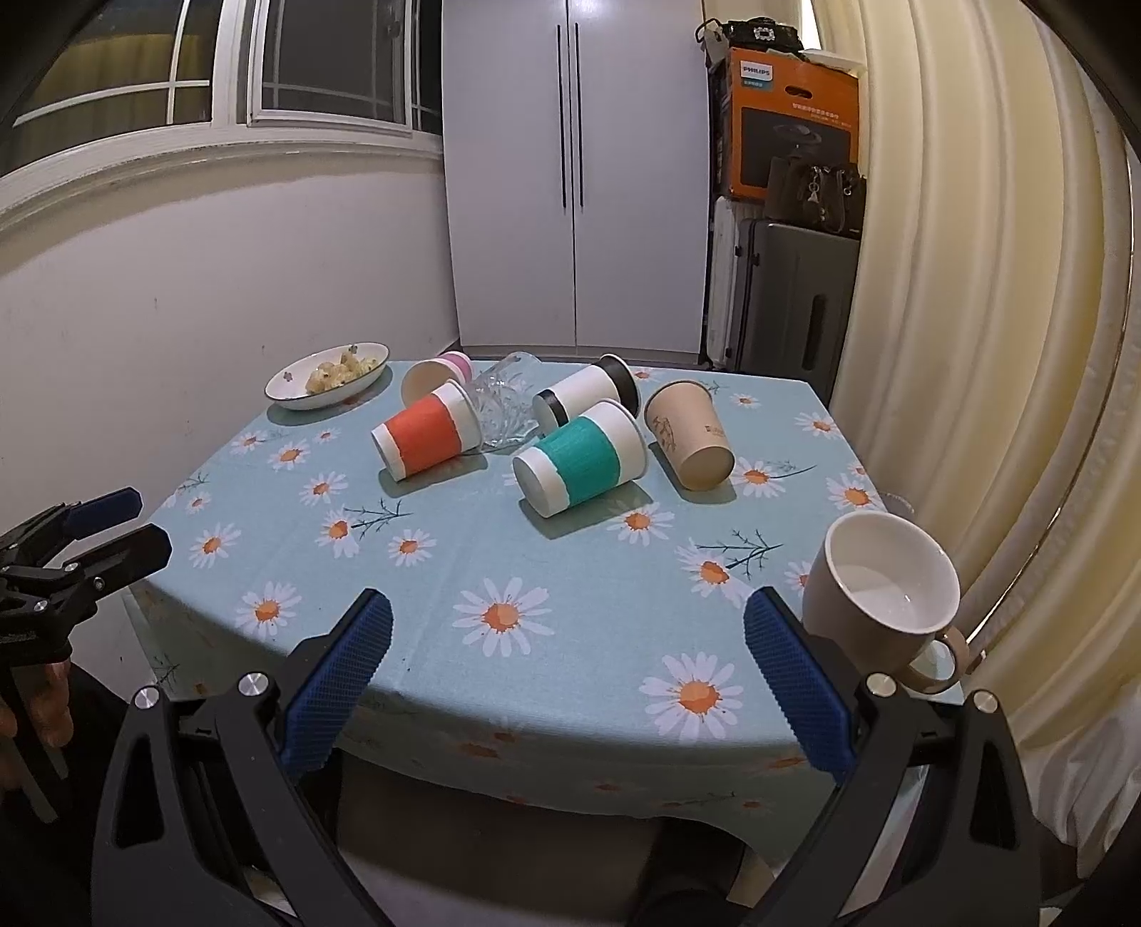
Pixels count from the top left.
Prompt: If a vertical crop line were drawn between the teal-sleeved cup at pixel 580,463 and the beige mug, which side, right or left, should you keep to retain the teal-sleeved cup at pixel 580,463?
Response: left

Prompt: With only the camera's flash lighting them and equally reflective surfaces, which should I tell someone will look dimmer, the beige mug or the brown paper cup at pixel 690,434?
Response: the brown paper cup

Prompt: Reading this image like a line of Arabic text, which would you reach first, the teal-sleeved cup at pixel 580,463 or the beige mug?
Response: the beige mug

Prompt: Held up as a printed transparency and seen from its printed side, which side of the brown paper cup at pixel 690,434 would the orange-sleeved cup at pixel 427,434 be on, left or right?
Response: left

Prompt: Calling sorted(objects, key=lambda o: o.y) on pixel coordinates with y pointing down, which is last, the beige mug or the orange-sleeved cup at pixel 427,434?
Response: the beige mug

Prompt: Viewing this image upside down (turned, not mirrored), which side of the brown paper cup at pixel 690,434 is the orange-sleeved cup at pixel 427,434 on, right or left?
Response: right

